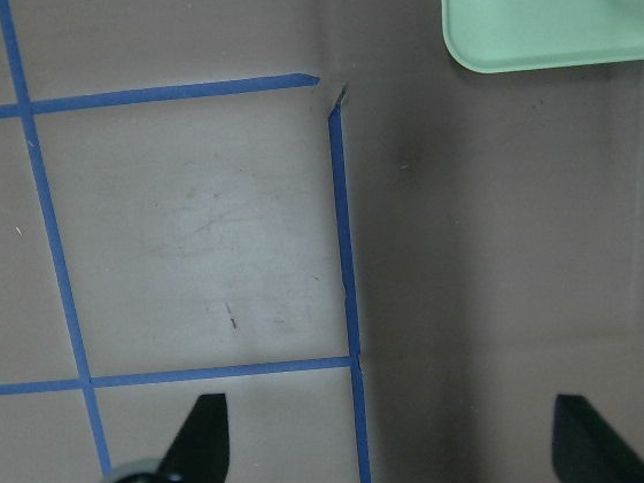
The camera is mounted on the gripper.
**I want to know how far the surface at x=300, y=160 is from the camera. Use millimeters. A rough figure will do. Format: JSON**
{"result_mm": 427}

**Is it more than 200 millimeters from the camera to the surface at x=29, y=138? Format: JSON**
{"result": true}

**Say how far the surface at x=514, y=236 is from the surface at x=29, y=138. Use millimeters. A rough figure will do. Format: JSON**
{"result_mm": 398}

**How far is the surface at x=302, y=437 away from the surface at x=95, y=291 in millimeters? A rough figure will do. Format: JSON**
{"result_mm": 224}

